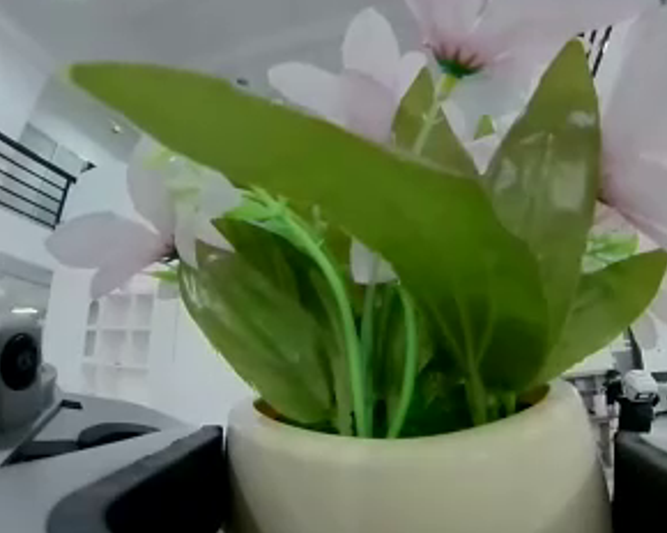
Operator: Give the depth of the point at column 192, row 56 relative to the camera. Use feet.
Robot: 16.2 feet
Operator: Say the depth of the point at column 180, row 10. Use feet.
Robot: 13.8 feet
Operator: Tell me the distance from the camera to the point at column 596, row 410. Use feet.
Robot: 11.4 feet
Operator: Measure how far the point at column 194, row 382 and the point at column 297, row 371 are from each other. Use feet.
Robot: 9.9 feet
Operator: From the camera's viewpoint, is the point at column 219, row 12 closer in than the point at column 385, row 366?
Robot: no
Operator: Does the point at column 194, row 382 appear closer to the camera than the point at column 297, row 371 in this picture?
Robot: no
